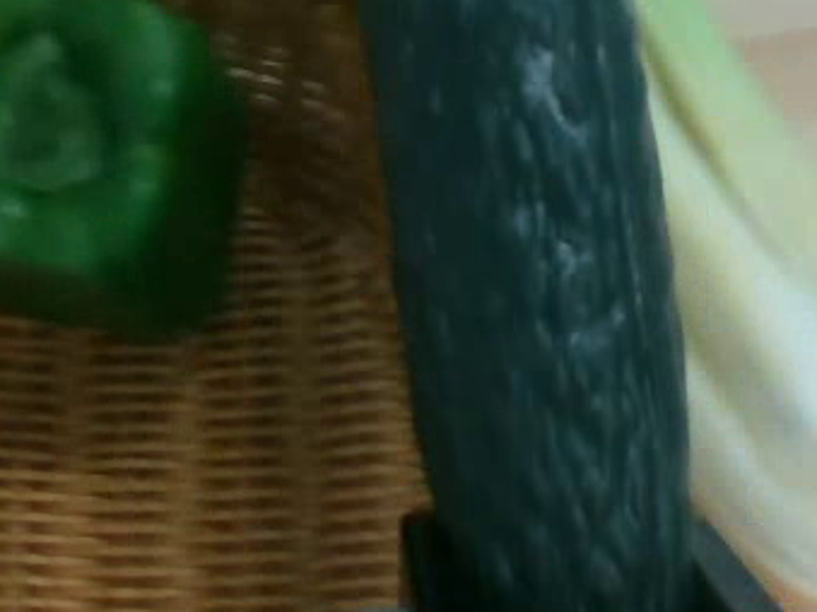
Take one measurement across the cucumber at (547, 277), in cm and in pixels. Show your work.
Actual size ≈ 2.9 cm
Endpoints: (401, 300), (670, 259)
Size in pixels = √((670 - 401)² + (300 - 259)²) = 272 px
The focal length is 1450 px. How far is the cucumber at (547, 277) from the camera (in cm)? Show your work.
Distance from the camera = focal length · actual size / size in pixels = 1450 · 2.9 / 272 = 15.5 cm
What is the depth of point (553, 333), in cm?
14.9
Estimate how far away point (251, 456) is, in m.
0.363
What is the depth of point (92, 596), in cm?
36.5
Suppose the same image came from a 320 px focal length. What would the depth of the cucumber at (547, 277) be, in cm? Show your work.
Distance from the camera = focal length · actual size / size in pixels = 320 · 2.9 / 272 = 3.4 cm
